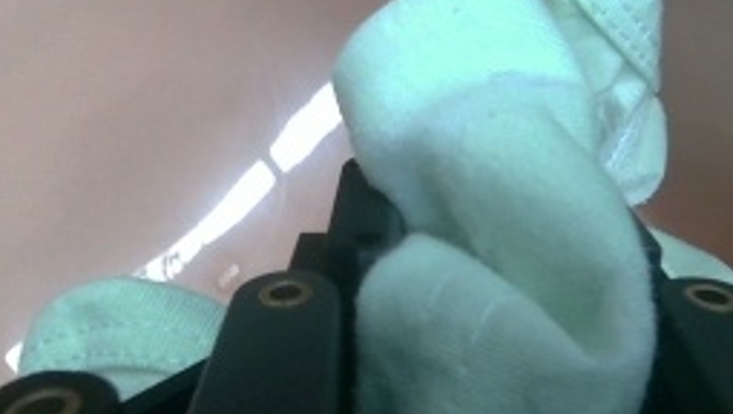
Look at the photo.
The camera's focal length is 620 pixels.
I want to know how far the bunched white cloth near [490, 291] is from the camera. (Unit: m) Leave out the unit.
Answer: 0.074
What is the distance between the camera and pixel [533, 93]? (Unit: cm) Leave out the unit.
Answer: 8.8
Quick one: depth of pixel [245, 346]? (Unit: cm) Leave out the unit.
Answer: 7.1
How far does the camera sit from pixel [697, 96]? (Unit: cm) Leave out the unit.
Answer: 10.6
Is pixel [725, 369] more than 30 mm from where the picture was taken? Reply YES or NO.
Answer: YES
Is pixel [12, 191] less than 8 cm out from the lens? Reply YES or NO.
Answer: NO
